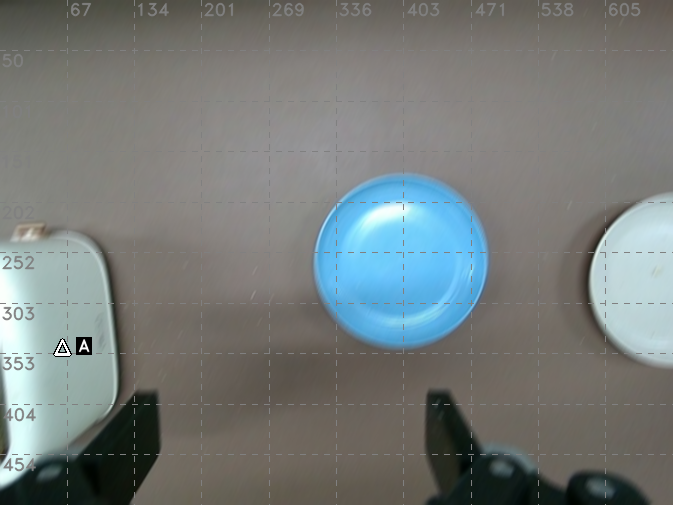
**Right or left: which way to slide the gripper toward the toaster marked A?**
Left

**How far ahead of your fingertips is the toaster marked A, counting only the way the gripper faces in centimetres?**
Around 27.0 cm

